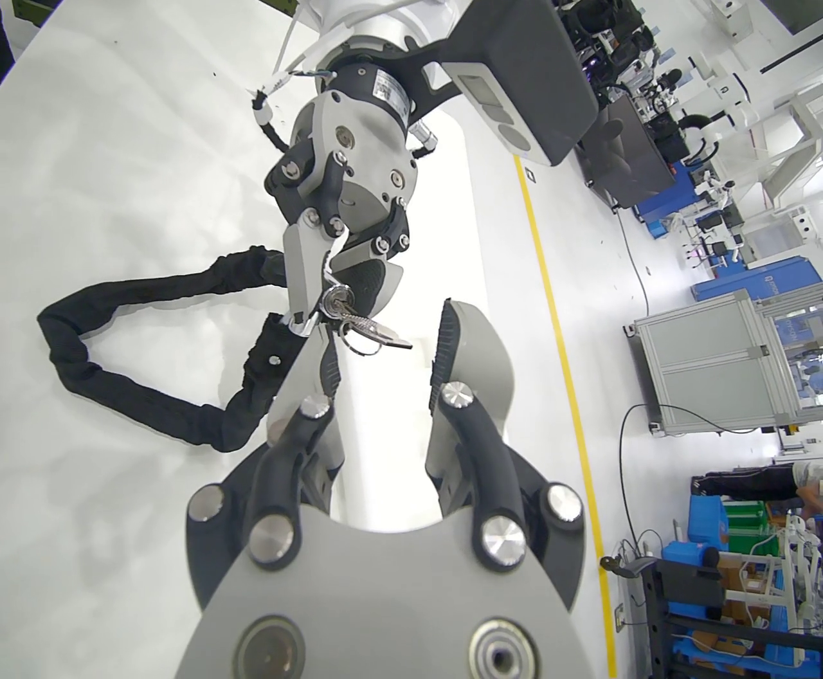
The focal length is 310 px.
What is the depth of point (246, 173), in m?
0.331
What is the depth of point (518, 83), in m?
0.112
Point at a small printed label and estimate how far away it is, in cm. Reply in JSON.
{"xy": [387, 88], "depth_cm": 17.9}
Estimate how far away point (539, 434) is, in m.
1.507
